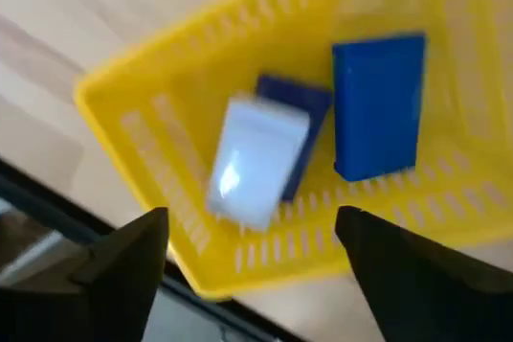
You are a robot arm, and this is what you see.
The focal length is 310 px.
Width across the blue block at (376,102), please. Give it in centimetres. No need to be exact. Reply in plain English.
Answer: The blue block at (376,102) is roughly 4 centimetres across.
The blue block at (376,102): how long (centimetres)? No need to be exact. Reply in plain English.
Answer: A ruler laid along the blue block at (376,102) would read about 6 centimetres.
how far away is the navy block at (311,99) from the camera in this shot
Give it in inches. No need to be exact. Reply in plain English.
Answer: The range from the camera to the navy block at (311,99) is 6 inches.
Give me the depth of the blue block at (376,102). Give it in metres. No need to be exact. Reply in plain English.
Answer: The range from the camera to the blue block at (376,102) is 0.13 metres.
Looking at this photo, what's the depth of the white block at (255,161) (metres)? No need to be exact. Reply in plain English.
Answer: In this image, the depth of the white block at (255,161) is roughly 0.13 metres.
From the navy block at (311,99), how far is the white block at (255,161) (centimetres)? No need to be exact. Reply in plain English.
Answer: The actual distance between the navy block at (311,99) and the white block at (255,161) is close to 4 centimetres.
